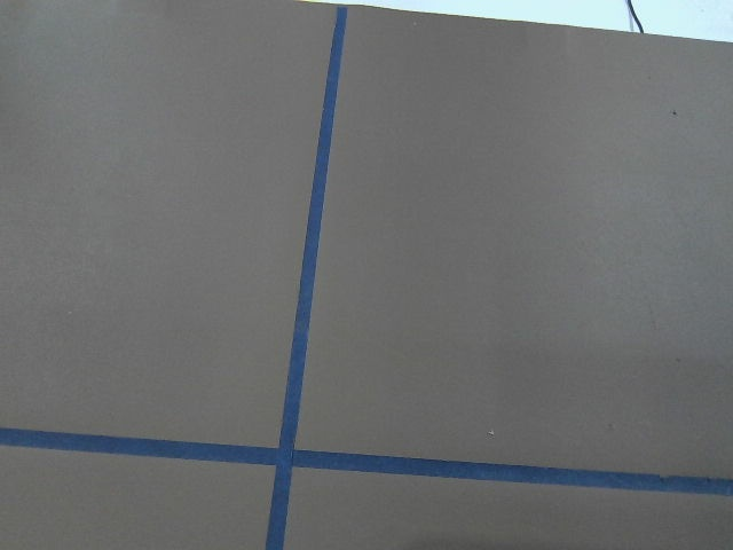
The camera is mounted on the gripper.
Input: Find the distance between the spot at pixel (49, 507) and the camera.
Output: 304 millimetres.
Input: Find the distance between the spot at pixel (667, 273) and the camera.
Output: 391 millimetres.
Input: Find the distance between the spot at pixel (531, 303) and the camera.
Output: 375 millimetres.
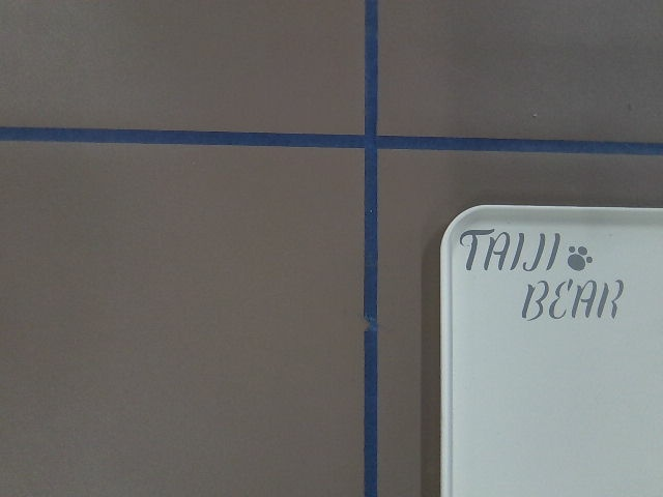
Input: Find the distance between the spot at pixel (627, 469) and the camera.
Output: 365 millimetres.
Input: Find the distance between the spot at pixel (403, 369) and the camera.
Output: 357 millimetres.
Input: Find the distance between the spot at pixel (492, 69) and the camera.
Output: 369 millimetres.
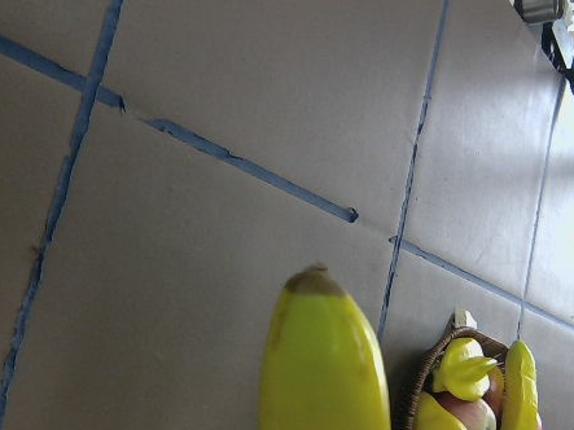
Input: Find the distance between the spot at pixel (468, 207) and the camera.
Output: 801 millimetres.
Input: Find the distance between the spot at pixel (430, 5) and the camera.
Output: 707 millimetres.
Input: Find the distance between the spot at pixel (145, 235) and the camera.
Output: 425 millimetres.
